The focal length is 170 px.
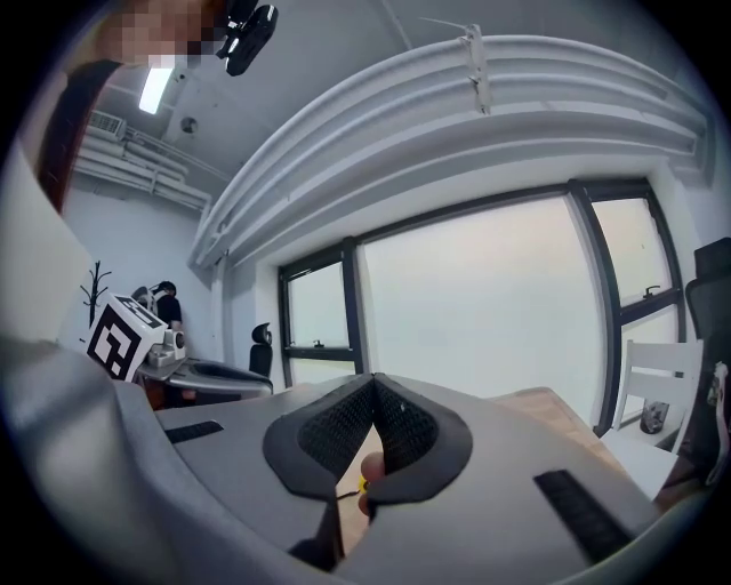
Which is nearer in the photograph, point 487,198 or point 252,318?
point 487,198

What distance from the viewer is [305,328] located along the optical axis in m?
1.535

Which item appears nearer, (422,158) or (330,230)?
(422,158)

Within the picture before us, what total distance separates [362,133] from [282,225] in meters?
1.027

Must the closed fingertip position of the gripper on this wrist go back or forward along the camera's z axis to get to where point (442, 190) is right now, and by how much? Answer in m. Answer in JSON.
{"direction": "forward", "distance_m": 0.729}

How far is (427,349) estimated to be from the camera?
3.448 feet

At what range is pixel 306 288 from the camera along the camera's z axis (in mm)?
1559

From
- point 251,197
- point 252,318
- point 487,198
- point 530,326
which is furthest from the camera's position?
point 252,318

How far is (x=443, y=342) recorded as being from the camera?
3.312 feet

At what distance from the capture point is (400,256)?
1.191m

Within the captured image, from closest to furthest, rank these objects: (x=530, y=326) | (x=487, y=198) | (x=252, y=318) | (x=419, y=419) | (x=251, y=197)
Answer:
1. (x=419, y=419)
2. (x=530, y=326)
3. (x=487, y=198)
4. (x=251, y=197)
5. (x=252, y=318)

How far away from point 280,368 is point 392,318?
123.9 centimetres

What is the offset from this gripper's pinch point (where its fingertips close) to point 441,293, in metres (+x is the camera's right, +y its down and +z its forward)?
(0.429, -0.046, 0.936)

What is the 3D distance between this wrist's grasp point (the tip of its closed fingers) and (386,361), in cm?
116.0

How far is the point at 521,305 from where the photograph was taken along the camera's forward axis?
816 mm

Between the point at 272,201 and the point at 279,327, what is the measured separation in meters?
1.173

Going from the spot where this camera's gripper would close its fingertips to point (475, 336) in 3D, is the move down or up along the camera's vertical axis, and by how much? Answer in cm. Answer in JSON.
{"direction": "down", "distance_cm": 21.3}

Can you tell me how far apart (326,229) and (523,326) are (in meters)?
1.392

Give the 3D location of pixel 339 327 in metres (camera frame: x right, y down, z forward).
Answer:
(-0.276, 0.284, 1.346)

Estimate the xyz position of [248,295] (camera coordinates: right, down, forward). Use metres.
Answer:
(-1.282, 0.034, 1.525)

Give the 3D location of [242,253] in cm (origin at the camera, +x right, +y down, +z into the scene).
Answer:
(-152.1, -45.0, 168.2)

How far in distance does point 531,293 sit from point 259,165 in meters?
1.673

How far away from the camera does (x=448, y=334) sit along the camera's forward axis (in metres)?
1.001

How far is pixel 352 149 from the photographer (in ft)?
2.389

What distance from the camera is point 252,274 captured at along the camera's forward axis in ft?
4.944

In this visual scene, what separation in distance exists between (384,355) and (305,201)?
4.143 feet

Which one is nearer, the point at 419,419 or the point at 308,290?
the point at 419,419
